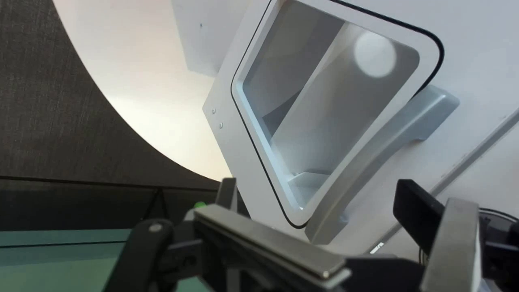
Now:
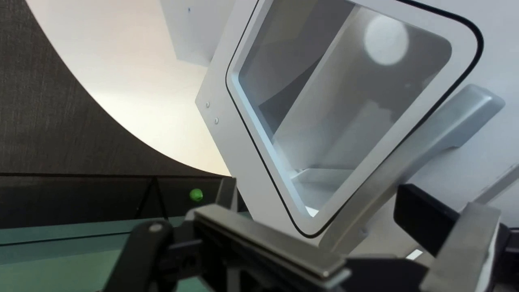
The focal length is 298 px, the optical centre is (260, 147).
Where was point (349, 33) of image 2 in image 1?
[340, 46]
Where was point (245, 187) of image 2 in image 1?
[243, 185]
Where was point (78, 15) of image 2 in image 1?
[102, 27]
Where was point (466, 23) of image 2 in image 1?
[431, 36]
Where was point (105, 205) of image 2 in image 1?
[111, 214]
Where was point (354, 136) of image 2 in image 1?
[348, 143]
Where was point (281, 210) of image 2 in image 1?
[275, 204]
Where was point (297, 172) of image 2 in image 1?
[294, 176]
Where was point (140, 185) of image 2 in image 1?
[146, 195]
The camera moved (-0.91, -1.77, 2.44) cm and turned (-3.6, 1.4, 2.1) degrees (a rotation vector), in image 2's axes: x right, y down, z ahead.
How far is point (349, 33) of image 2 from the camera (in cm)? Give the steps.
In image 1: (340, 46)
Lens distortion: small
Without the rotation = (340, 46) rotated by (3.6, -1.4, -2.1) degrees = (330, 23)
Shift in x = 330 − 349 = -19 px
Pixels from centre = 330 − 260 = 70 px
Depth = (focal length × move right − pixels from centre × move ahead) / shift = (298 × (-0.91) − 70 × 2.44) / (-19) = (-271.18 − 170.8) / (-19) = -441.98 / (-19) = 23.3 cm
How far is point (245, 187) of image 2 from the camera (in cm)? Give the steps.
In image 1: (243, 185)
Lens distortion: small
Without the rotation = (243, 185) rotated by (3.6, -1.4, -2.1) degrees = (237, 167)
Shift in y = 167 − 187 = -20 px
Pixels from centre = 167 − 147 = 20 px
Depth = (focal length × move down − pixels from centre × move ahead) / shift = (298 × (-1.77) − 20 × 2.44) / (-20) = (-527.46 − 48.8) / (-20) = -576.26 / (-20) = 28.8 cm
